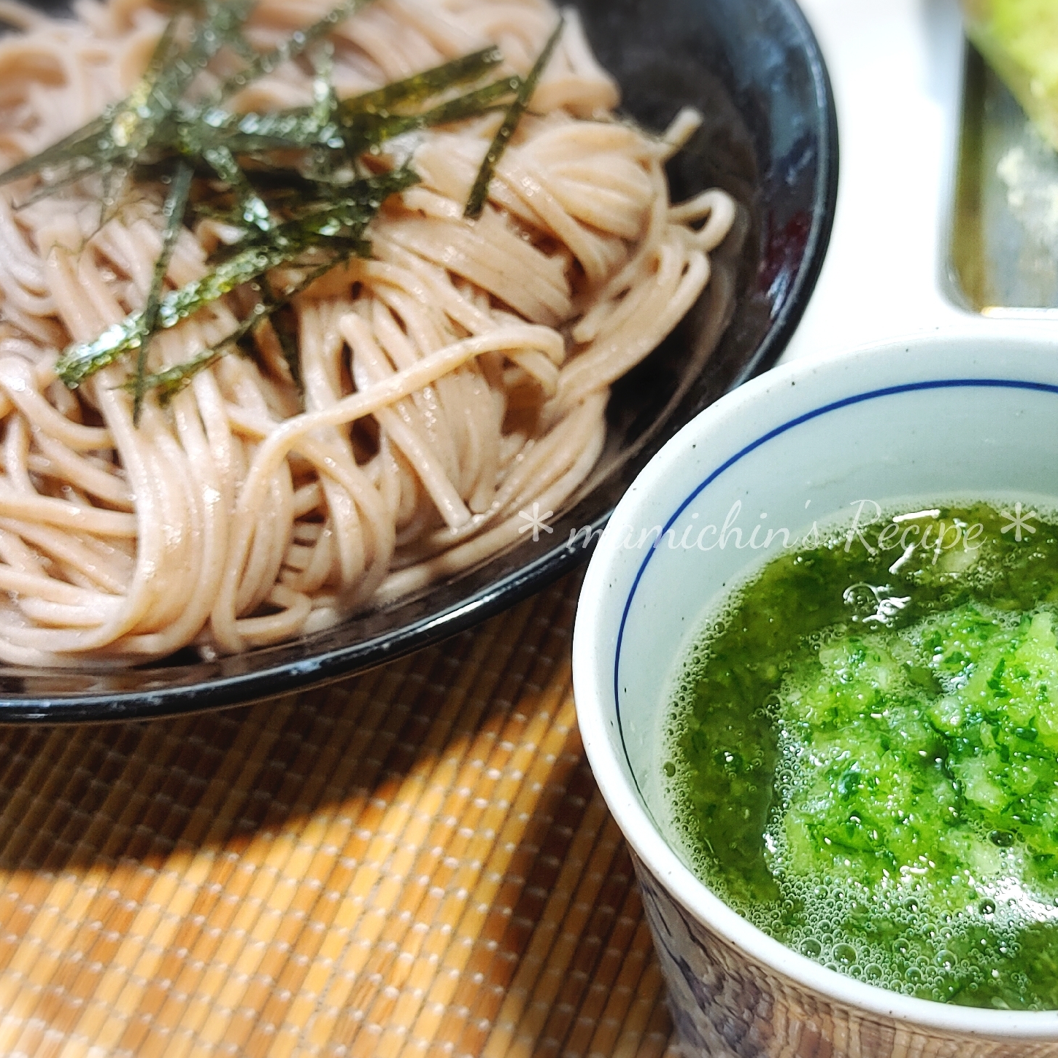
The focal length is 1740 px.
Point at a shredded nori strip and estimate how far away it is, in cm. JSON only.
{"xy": [508, 126], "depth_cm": 24.9}
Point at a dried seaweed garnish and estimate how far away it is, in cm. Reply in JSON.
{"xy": [241, 269], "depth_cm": 23.1}
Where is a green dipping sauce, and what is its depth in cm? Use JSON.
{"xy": [994, 761], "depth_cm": 16.9}
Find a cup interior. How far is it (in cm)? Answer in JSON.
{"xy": [1034, 457], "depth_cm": 18.7}
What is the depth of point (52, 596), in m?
0.22
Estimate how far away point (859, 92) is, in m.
0.29
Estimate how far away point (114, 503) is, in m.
0.23
